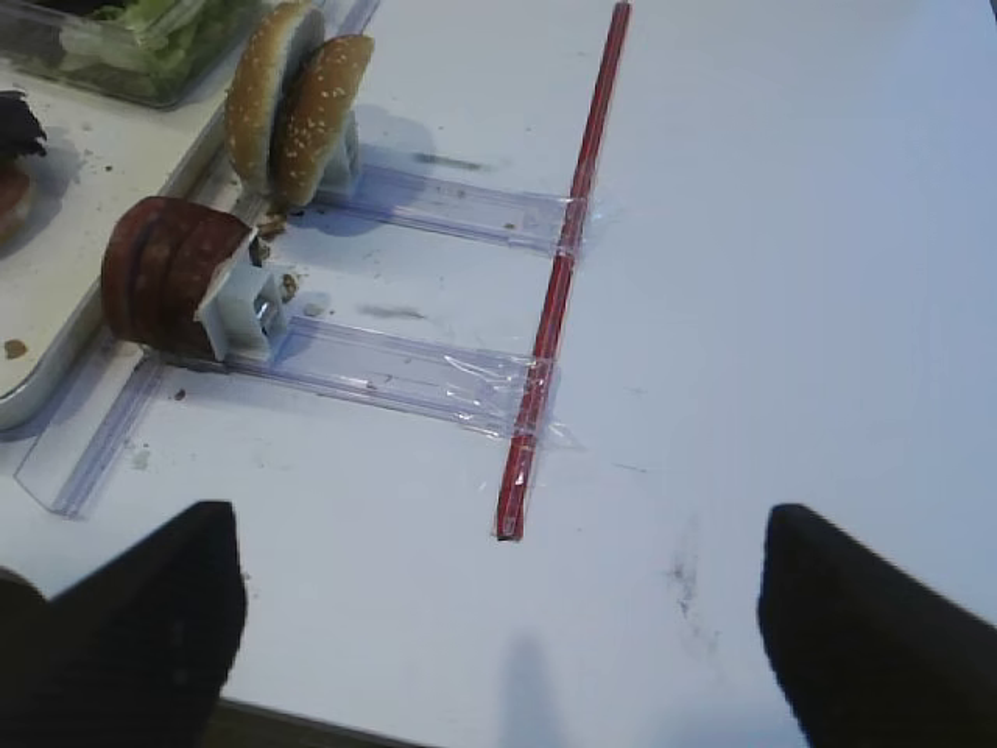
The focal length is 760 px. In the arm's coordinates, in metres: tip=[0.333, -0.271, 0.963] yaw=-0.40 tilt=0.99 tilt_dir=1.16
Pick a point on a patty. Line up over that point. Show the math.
Patty: at (165, 273)
Spot straight below the gripper: (488, 739)
Gap right in the image: about -0.126 m
Gap up in the image: about 0.153 m
Image right, in the arm's axes = (cos(yaw), sin(yaw)) = (cos(-0.40), sin(-0.40)) = (0.921, -0.389)
Image up, in the arm's axes = (-sin(yaw), cos(yaw)) = (0.389, 0.921)
Move = gap right * image right + gap up * image up = -0.126 * (0.921, -0.389) + 0.153 * (0.389, 0.921) = (-0.057, 0.190) m
Target = tip + move = (0.333, -0.271) + (-0.057, 0.190) = (0.276, -0.081) m
Distance to move = sqrt((-0.057)^2 + 0.190^2) = 0.198 m
Lined up before the move (within 0.02 m)? 0.198 >= 0.02, so no
